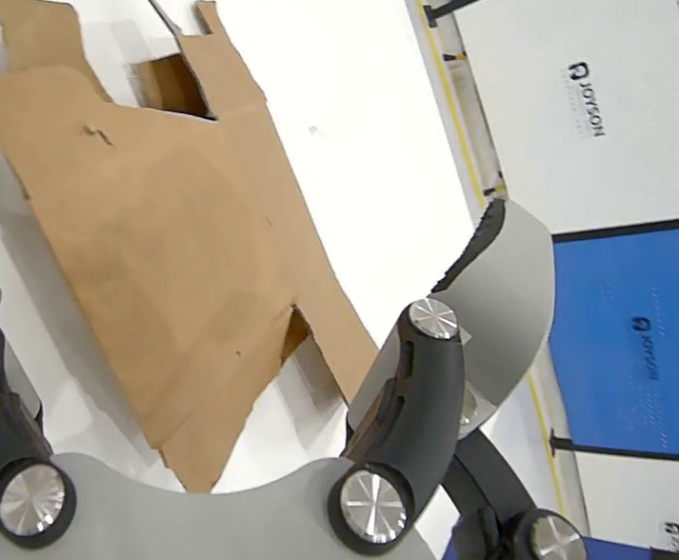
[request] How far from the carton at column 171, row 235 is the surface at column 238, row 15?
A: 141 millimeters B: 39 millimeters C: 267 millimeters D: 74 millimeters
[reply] A: 141 millimeters
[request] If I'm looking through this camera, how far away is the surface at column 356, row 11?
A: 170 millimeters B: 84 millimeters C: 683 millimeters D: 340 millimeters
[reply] D: 340 millimeters
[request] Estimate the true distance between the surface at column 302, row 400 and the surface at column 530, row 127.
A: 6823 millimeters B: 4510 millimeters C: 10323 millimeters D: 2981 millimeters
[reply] D: 2981 millimeters
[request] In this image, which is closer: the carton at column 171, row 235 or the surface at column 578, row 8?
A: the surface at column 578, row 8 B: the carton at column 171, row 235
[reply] B: the carton at column 171, row 235
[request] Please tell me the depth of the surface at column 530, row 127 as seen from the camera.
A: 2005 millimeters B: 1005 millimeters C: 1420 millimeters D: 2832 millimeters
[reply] D: 2832 millimeters
